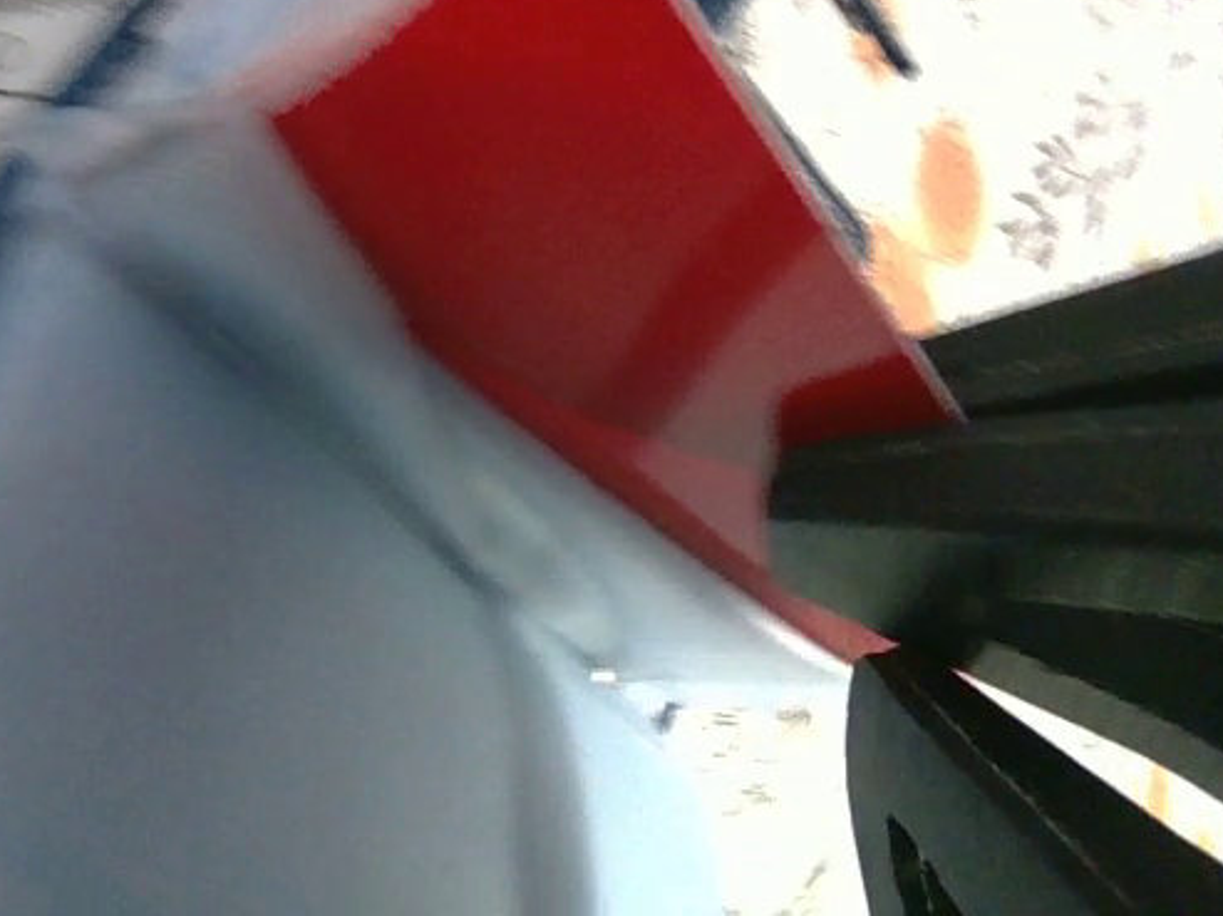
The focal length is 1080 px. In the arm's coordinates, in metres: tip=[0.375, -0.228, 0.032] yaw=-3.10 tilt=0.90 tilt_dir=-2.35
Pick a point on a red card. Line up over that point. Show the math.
Red card: pixel (589, 199)
Where the gripper would land: (414, 672)
Error right in the image: about -0.020 m, after correcting for the viewing angle (in raw pixels, the point is right of the landing spot)
Error up in the image: about 0.038 m
Image right, in the arm's axes = (cos(yaw), sin(yaw)) = (cos(-3.10), sin(-3.10)) = (-0.999, -0.042)
Image up, in the arm's axes = (-sin(yaw), cos(yaw)) = (0.042, -0.999)
Move = error right * image right + error up * image up = -0.020 * (-0.999, -0.042) + 0.038 * (0.042, -0.999) = (0.022, -0.037) m
New position = tip + move = (0.375, -0.228) + (0.022, -0.037) = (0.397, -0.265) m
Length of the move = sqrt(0.022^2 + (-0.037)^2) = 0.043 m
Lined up already (within 0.02 m)? 0.043 >= 0.02, so no
